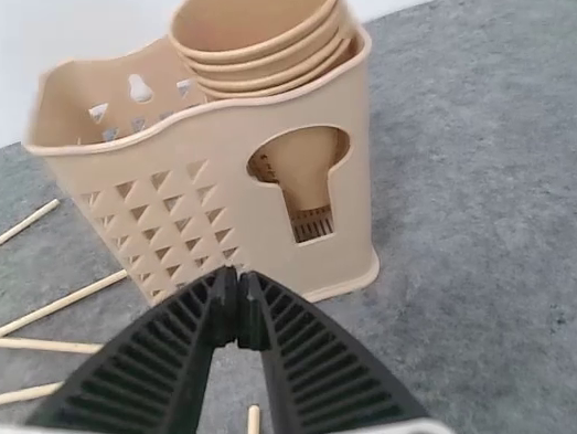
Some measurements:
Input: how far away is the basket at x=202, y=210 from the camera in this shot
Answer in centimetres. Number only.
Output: 23.4
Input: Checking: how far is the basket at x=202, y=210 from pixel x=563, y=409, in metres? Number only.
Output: 0.197
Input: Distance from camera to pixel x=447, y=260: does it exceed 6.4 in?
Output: Yes.
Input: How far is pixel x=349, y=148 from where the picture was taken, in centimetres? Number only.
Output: 23.2
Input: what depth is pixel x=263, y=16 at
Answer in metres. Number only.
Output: 0.238
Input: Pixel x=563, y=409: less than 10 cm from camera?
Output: No.
